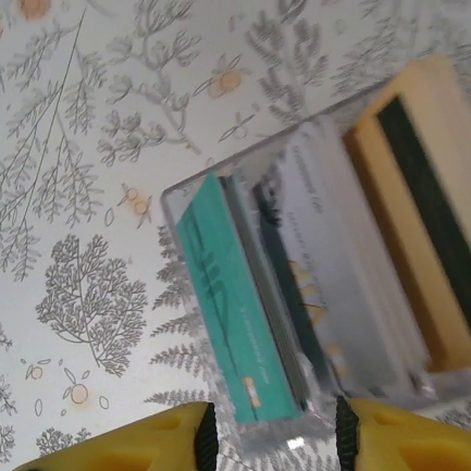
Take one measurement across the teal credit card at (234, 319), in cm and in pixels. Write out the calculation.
Physical size ~ 8.7 cm
Opposite edges: (192, 200), (270, 418)
Size in the image = sqrt((270 - 192)**2 + (418 - 200)**2) = 232 px
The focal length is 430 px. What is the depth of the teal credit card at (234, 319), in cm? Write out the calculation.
Distance from the camera = focal length * physical size / size in the image = 430 * 8.7 / 232 = 16.1 cm
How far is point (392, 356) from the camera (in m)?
0.124
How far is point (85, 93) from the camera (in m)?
0.232
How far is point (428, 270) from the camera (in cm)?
13.1
